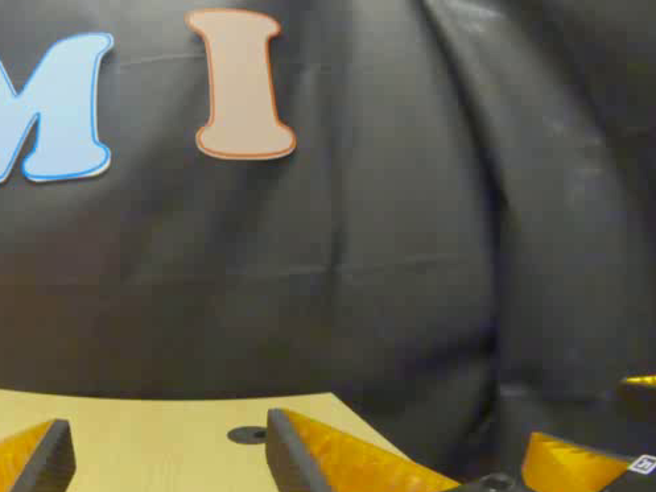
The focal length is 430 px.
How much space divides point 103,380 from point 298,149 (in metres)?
0.527

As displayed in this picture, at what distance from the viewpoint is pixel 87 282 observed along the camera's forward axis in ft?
1.837

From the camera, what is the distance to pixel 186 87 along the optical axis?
2.055ft

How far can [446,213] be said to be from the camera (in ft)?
2.461

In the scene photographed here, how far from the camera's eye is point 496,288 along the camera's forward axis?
0.709 meters

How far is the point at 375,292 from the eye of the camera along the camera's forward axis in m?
0.703

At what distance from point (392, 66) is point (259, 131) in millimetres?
314

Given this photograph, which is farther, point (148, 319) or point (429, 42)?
point (429, 42)

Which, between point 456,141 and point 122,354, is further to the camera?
point 456,141

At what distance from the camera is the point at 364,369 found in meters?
0.702

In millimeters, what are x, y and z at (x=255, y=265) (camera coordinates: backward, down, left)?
(-637, 34, 110)

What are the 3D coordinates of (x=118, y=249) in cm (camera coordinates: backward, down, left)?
(-57.6, 0.8, 31.3)

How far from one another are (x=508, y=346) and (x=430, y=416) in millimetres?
196

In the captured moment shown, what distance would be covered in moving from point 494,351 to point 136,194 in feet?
2.231

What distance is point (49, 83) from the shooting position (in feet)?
1.777

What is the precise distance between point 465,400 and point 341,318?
311mm

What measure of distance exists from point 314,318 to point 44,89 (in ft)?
2.064

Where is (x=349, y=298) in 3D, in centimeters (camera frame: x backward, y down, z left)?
(-68.9, 9.6, -3.7)

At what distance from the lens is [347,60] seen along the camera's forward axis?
2.325 ft

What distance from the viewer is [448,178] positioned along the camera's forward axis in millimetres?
757

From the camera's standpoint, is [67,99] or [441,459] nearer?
[67,99]
